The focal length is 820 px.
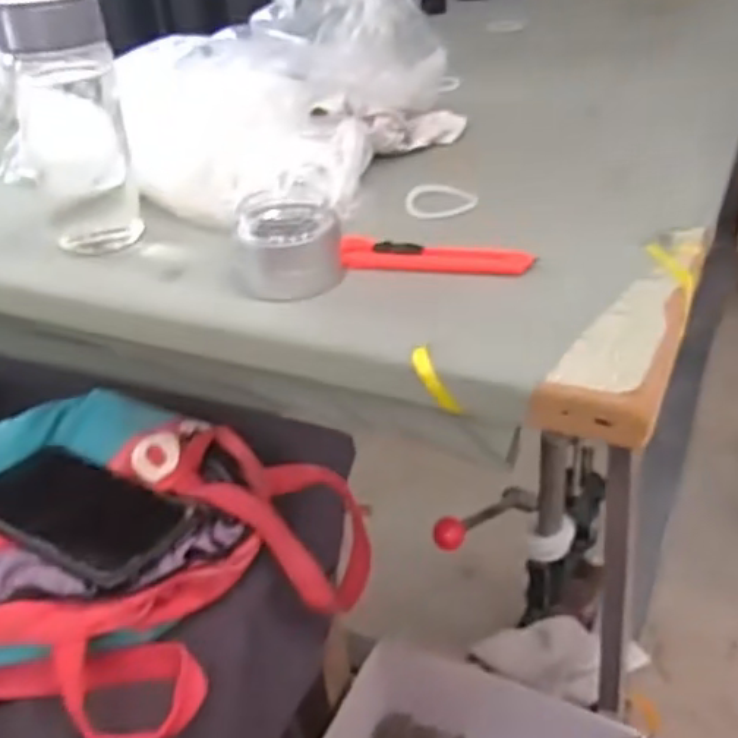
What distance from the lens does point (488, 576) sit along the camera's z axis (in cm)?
119.4

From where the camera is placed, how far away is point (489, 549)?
1.195 meters

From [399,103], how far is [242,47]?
0.148 metres

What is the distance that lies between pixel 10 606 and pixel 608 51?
0.889 metres

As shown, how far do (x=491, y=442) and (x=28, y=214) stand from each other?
1.350ft

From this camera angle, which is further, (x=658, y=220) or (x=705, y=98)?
(x=705, y=98)

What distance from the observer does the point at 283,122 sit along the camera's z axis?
625 mm

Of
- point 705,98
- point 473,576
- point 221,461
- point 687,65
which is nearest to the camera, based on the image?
point 221,461

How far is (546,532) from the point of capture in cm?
91.7

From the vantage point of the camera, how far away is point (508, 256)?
52.7cm

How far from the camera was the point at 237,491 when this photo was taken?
58.7 centimetres

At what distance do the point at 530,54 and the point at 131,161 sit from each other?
61.2 centimetres

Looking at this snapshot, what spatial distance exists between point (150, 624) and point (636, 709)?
0.521m

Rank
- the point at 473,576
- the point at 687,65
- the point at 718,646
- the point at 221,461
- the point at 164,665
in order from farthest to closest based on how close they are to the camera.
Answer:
the point at 473,576
the point at 718,646
the point at 687,65
the point at 221,461
the point at 164,665

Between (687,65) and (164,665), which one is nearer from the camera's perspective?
(164,665)

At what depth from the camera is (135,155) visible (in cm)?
61.2

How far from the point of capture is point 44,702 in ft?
1.687

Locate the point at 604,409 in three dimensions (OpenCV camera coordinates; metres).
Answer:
(0.119, 0.020, 0.412)

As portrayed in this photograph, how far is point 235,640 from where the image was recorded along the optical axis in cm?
54.9

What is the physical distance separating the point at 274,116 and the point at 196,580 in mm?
341

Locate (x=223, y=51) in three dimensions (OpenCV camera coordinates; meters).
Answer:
(-0.119, -0.259, 0.648)

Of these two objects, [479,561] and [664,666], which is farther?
[479,561]

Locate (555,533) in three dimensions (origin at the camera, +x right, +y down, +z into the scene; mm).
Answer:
(208, 180, 917)
